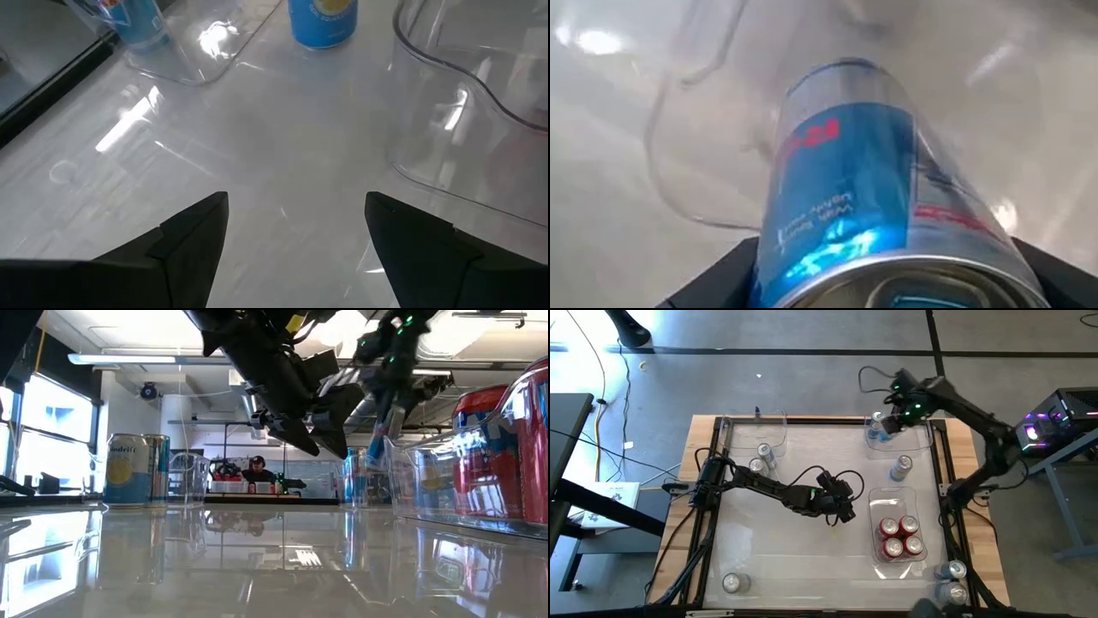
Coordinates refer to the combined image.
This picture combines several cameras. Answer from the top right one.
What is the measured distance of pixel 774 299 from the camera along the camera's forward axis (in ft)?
0.230

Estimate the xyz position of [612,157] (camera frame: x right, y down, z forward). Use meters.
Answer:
(-0.135, 0.003, 0.312)

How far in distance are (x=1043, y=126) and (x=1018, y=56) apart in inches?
1.69

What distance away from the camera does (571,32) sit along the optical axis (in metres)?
0.307

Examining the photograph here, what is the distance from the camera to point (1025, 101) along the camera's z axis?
0.277m

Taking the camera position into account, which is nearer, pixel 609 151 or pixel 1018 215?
pixel 1018 215

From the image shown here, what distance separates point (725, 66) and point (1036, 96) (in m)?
0.185

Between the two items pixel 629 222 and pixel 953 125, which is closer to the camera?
pixel 953 125

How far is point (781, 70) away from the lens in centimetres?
29.3

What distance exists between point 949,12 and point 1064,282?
0.226 metres

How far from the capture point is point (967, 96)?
0.920ft

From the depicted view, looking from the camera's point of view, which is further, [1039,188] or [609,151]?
[609,151]

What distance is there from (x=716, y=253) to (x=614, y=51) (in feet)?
0.465

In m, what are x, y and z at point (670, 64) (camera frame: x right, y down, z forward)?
(-0.094, -0.055, 0.301)

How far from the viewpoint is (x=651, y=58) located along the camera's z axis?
0.303 meters

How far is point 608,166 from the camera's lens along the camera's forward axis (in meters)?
0.313

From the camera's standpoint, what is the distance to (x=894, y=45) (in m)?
0.283

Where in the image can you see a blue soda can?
(848, 191)
